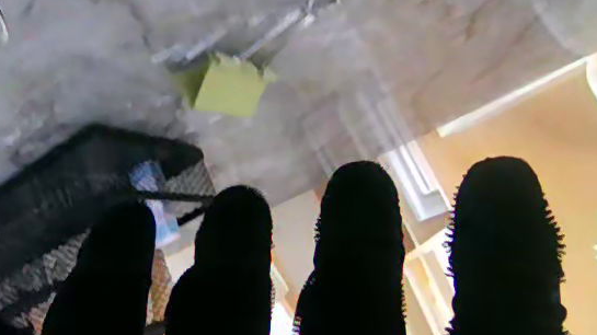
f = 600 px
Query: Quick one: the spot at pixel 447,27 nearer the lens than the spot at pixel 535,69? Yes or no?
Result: yes
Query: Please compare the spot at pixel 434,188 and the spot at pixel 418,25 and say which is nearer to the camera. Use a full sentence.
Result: Comparing how far the spot at pixel 434,188 and the spot at pixel 418,25 are from the camera, the nearer is the spot at pixel 418,25.
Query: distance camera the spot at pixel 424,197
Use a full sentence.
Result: The distance between the lens and the spot at pixel 424,197 is 57.5 centimeters.
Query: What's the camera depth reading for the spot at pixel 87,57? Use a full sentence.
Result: The spot at pixel 87,57 sits 23.5 centimeters from the camera.
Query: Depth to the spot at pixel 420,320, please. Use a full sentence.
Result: From the viewpoint of this photo, the spot at pixel 420,320 is 53.5 centimeters away.
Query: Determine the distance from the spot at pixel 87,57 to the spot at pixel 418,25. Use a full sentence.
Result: The spot at pixel 87,57 and the spot at pixel 418,25 sit about 19.3 centimeters from each other.
